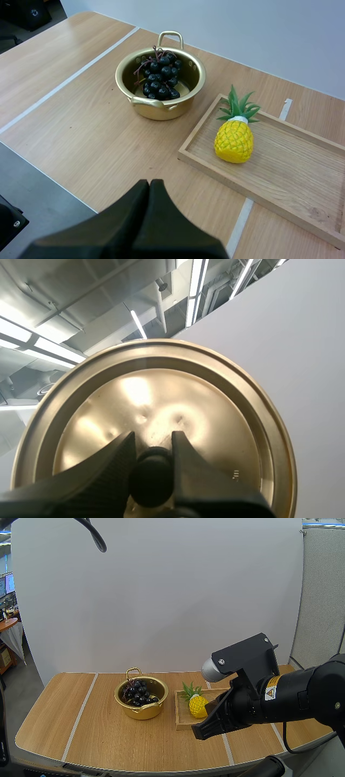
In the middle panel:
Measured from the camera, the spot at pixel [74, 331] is 277mm away.
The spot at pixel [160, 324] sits 348mm from the camera.
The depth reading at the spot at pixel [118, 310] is 288mm.
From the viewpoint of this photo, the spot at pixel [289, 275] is 207mm away.
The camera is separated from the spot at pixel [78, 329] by 278mm.
